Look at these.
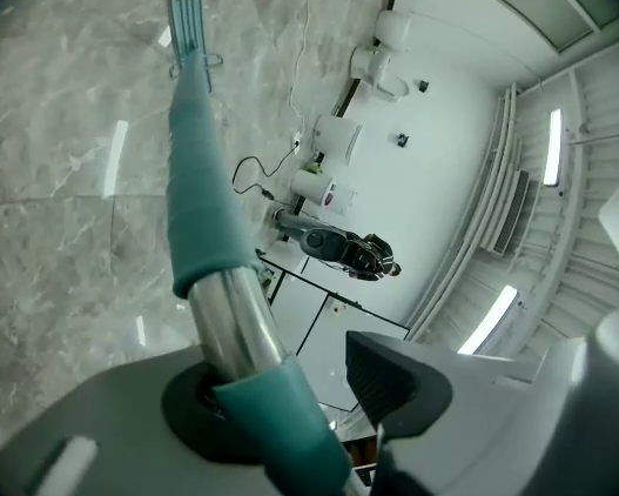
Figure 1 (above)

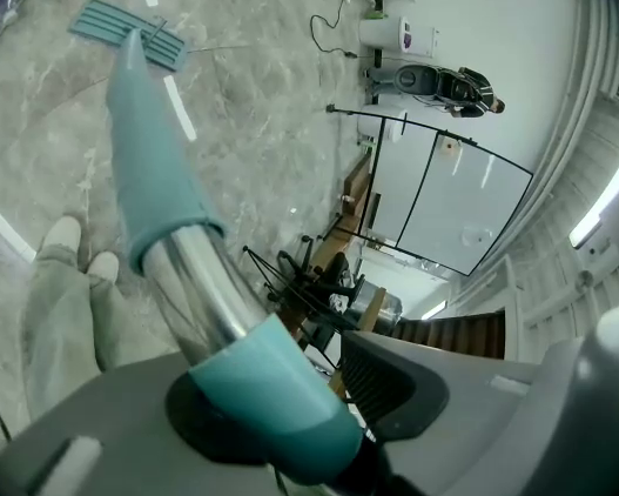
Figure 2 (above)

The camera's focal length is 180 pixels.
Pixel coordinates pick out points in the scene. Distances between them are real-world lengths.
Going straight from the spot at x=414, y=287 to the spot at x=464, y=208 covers two hundred eighty-three centimetres.
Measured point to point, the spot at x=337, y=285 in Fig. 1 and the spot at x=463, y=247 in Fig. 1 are two hundred seven centimetres apart.
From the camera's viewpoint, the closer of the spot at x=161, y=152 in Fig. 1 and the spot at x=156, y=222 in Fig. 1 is the spot at x=161, y=152 in Fig. 1.
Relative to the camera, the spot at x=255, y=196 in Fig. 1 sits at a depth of one hundred twenty-seven centimetres.
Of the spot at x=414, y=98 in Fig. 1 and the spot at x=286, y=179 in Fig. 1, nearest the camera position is the spot at x=286, y=179 in Fig. 1.
